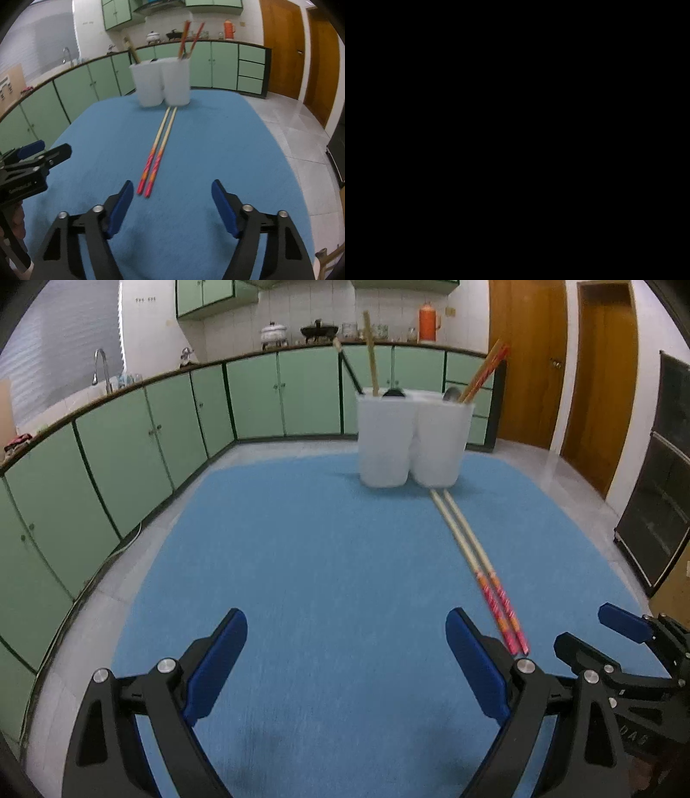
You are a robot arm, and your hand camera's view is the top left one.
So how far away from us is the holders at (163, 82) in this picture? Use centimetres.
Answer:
about 31.1 centimetres
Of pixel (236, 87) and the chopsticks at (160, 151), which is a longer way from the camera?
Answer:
pixel (236, 87)
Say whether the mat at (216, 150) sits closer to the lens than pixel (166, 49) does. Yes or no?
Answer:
yes
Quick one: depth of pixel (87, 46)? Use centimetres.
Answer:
about 147.2 centimetres
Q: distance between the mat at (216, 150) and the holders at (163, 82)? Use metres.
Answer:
about 0.214 metres
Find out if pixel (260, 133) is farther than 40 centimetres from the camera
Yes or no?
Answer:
no
